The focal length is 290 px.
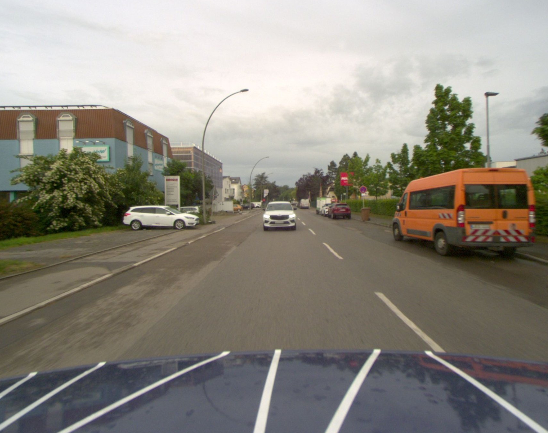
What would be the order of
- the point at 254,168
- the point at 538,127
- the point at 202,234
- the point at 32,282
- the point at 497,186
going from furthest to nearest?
the point at 254,168
the point at 202,234
the point at 538,127
the point at 497,186
the point at 32,282

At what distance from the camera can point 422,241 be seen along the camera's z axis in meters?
9.91

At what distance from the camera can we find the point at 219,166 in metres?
73.9

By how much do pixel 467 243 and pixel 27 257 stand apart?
13.0m

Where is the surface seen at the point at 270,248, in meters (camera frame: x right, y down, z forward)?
(-0.10, 1.17, 10.78)

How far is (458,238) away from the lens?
7.87m

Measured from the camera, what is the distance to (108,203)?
20319 millimetres

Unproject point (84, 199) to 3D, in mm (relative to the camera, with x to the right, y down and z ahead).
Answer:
(-11457, -1038, 17921)

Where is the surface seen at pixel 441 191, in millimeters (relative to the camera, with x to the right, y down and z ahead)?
(5007, -755, 8626)

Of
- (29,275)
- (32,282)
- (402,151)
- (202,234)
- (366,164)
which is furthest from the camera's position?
(366,164)

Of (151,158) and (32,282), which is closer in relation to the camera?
(32,282)

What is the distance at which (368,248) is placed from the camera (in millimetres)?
11021

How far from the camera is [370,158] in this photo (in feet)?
123

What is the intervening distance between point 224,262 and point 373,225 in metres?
16.1

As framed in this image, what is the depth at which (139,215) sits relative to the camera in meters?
17.9

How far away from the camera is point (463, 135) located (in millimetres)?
16070

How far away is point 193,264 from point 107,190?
13.4m

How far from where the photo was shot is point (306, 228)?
1884 centimetres

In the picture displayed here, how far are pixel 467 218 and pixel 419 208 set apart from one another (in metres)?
3.09

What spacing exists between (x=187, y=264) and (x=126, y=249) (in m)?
3.89

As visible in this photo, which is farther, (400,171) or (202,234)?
(400,171)

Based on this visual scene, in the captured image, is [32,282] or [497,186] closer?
[32,282]

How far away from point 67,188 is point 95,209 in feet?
7.12
